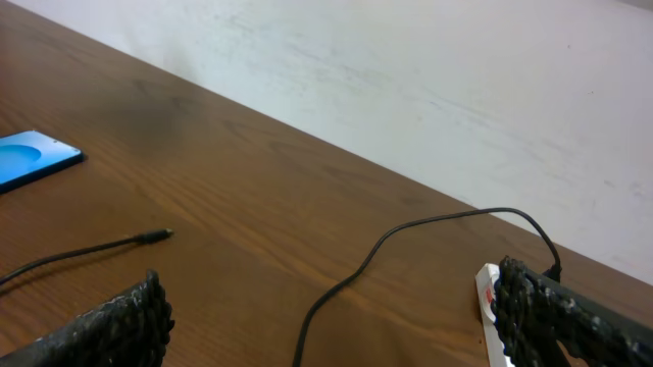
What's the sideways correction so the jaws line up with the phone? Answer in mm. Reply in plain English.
302 mm to the left, more or less.
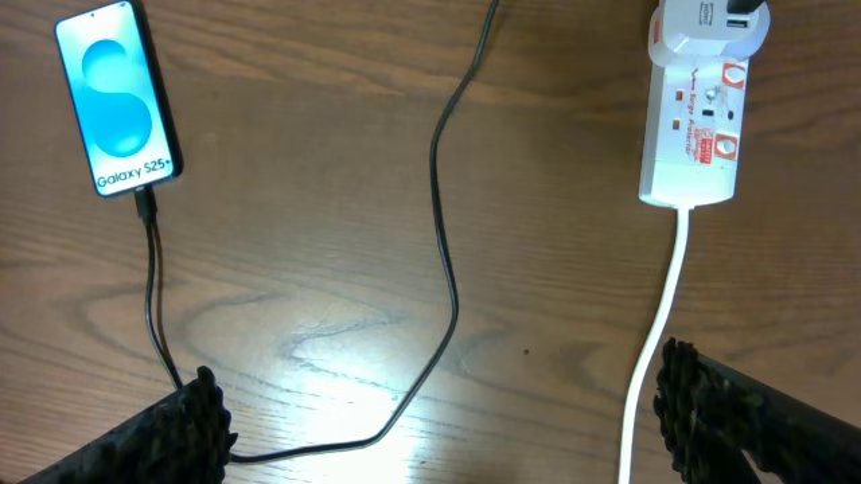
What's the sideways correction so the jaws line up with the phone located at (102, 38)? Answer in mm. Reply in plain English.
272 mm to the left, more or less.
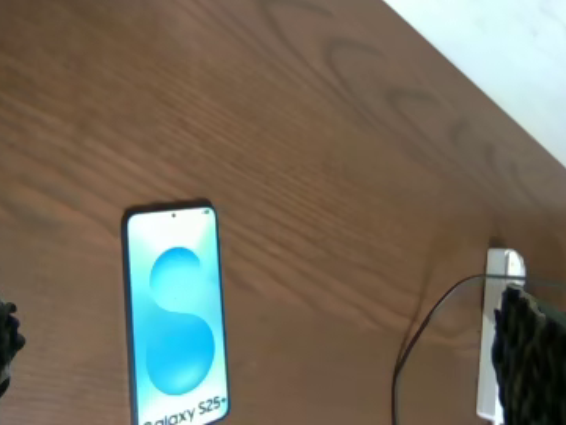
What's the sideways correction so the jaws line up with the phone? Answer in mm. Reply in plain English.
61 mm to the left, more or less.
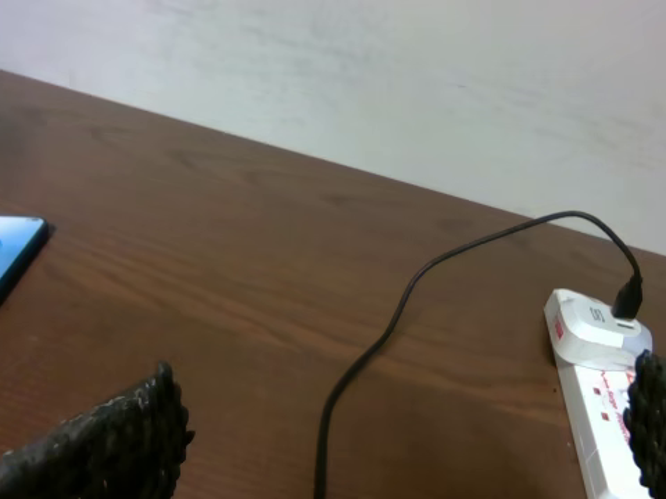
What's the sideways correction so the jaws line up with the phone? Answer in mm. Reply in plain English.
296 mm to the left, more or less.
